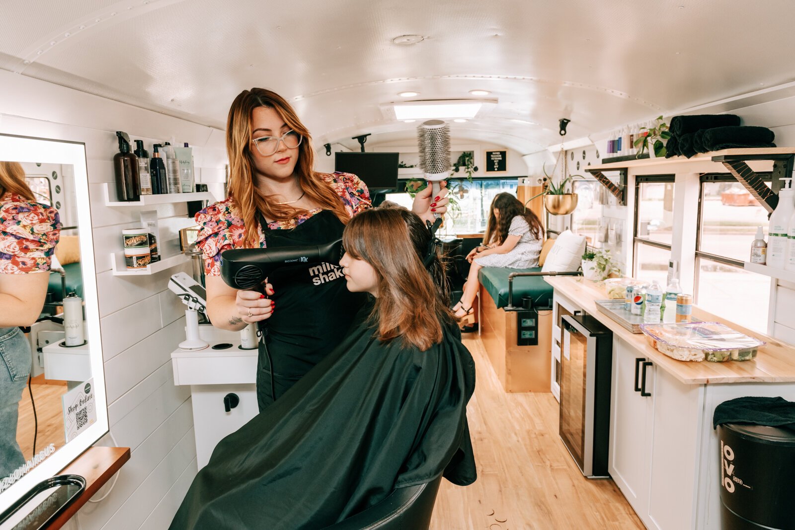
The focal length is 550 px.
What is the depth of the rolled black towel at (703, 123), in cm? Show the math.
Endpoints: (668, 130), (738, 116)
Physical size ≈ 30.5 cm
Size in the image = √((738 − 668)² + (130 − 116)²) = 71 px
Depth = focal length × physical size / size in the image = 550 × 30.5 / 71 = 236.3 cm
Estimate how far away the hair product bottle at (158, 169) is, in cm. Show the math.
Endpoints: (155, 144), (160, 194)
Physical size ≈ 20.6 cm
Size in the image = √((160 − 155)² + (194 − 144)²) = 50 px
Depth = focal length × physical size / size in the image = 550 × 20.6 / 50 = 226.6 cm
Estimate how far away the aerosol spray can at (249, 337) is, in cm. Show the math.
Endpoints: (249, 324), (249, 349)
Physical size ≈ 11.6 cm
Size in the image = 349 − 324 = 25 px
Depth = focal length × physical size / size in the image = 550 × 11.6 / 25 = 255.2 cm
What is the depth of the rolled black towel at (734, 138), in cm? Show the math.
Endpoints: (702, 139), (774, 134)
Physical size ≈ 27.7 cm
Size in the image = √((774 − 702)² + (139 − 134)²) = 72 px
Depth = focal length × physical size / size in the image = 550 × 27.7 / 72 = 211.6 cm
